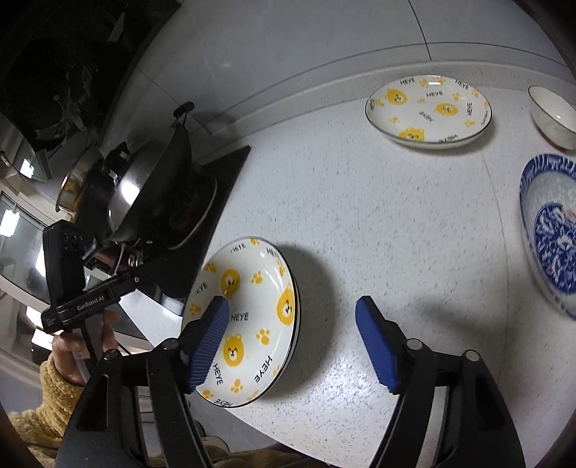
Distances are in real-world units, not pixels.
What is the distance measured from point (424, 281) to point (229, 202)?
37.0 centimetres

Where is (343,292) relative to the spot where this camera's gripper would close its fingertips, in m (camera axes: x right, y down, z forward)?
(0.061, 0.020, 0.110)

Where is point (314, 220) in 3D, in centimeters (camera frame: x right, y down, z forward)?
(3.5, -3.1, 30.4)

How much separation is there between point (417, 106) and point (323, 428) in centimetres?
49.0

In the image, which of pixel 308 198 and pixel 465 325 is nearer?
pixel 465 325

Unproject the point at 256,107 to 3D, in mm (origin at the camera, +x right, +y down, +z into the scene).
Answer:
(-75, -318, 447)

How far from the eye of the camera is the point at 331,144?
0.354 metres

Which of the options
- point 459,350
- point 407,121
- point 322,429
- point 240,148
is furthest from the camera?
point 240,148

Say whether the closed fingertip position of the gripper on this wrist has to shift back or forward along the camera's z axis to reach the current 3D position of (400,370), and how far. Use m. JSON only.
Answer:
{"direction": "back", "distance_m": 0.062}

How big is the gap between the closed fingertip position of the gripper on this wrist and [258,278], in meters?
0.140

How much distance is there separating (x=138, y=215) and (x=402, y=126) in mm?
473

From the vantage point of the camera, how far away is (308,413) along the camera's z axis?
194 mm

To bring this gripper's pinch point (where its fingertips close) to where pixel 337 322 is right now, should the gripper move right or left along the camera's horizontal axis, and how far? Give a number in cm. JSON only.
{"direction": "right", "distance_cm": 5.3}

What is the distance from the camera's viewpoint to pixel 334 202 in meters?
0.300

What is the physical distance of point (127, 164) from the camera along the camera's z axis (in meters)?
0.353

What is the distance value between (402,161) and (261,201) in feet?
0.789

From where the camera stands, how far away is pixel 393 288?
0.213 metres

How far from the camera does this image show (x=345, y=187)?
0.983ft

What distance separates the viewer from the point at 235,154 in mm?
503

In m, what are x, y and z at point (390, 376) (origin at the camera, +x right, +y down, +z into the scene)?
(0.041, 0.054, 0.070)

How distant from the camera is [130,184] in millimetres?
328

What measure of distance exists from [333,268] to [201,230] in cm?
30.0

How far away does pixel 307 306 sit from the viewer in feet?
0.839

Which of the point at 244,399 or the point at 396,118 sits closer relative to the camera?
the point at 244,399

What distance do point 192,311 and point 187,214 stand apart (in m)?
0.255

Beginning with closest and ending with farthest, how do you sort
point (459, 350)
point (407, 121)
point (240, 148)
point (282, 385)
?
point (459, 350)
point (282, 385)
point (407, 121)
point (240, 148)

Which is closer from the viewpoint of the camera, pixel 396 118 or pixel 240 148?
pixel 396 118
